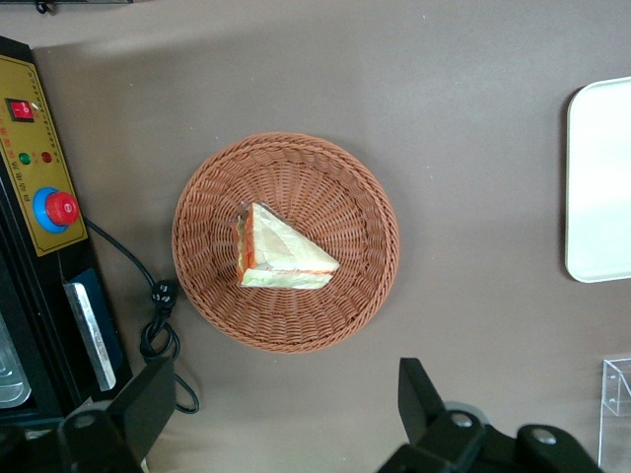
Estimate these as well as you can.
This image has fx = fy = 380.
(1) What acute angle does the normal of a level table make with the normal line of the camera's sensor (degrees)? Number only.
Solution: 14
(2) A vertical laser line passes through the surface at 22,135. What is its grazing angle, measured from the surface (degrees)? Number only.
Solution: 6
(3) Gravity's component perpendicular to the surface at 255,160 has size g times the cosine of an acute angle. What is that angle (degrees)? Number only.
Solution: 58
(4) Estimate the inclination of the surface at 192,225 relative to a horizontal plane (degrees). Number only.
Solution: 63
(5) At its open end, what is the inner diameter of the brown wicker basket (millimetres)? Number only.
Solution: 272
